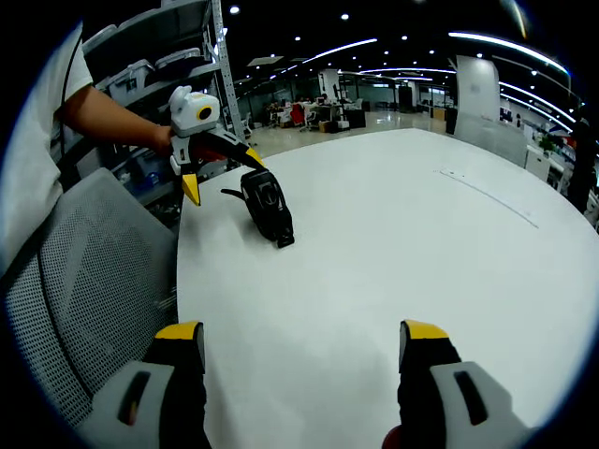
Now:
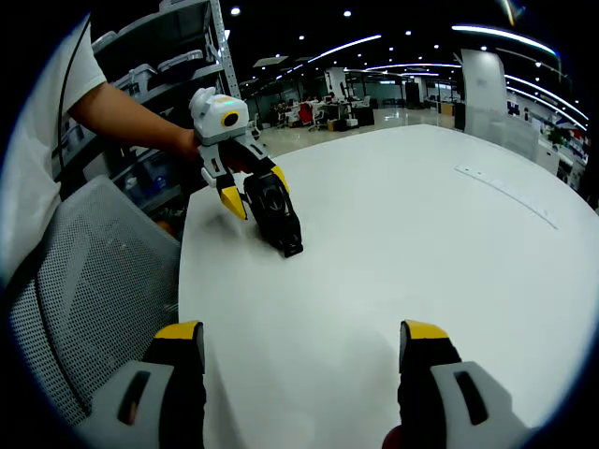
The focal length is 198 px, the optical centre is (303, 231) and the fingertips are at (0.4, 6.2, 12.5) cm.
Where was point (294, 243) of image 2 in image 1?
[286, 235]
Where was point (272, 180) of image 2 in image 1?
[268, 177]
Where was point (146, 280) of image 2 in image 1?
[143, 270]
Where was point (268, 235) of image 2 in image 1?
[262, 227]
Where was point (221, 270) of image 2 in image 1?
[217, 261]
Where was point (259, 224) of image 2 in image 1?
[253, 217]
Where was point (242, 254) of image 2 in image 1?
[237, 246]
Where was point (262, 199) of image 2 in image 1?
[258, 195]
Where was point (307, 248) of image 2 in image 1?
[298, 240]
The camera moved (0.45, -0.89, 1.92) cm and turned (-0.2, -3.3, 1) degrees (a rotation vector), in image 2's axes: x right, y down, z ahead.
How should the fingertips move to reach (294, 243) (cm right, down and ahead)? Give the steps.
In image 1: (286, 235)
Lens distortion: small
Without the rotation = (286, 235) rotated by (0.2, 3.3, -1) degrees = (298, 234)
Shift in y = 234 - 243 = -9 px, too small to triangulate
Estimated depth ≈ 23.4 cm
Right of the camera = (x - centre x) * depth / focal length = (294 - 303) * 23.4 / 198 = -1.1 cm
Down from the camera = (y - centre y) * depth / focal length = (243 - 231) * 23.4 / 198 = 1.4 cm
From the fingertips = (right, down, depth) - fingertips = (-1.1, 1.4, 23.4) - (0.4, 6.2, 12.5) = (-1.5, -4.8, 10.9) cm
Would the fingertips close on that exact spot? no
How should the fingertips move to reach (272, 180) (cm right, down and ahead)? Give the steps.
In image 1: (268, 177)
Lens distortion: small
Without the rotation = (268, 177) rotated by (0.2, 3.3, -1) degrees = (279, 177)
Shift in x = 279 - 272 = 7 px, too small to triangulate
Estimated depth ≈ 23.1 cm
Right of the camera ≈ -3.7 cm
Down from the camera ≈ -6.2 cm
From the fingertips = (right, down, depth) - fingertips = (-3.7, -6.2, 23.1) - (0.4, 6.2, 12.5) = (-4.1, -12.4, 10.6) cm
Would the fingertips close on that exact spot? no
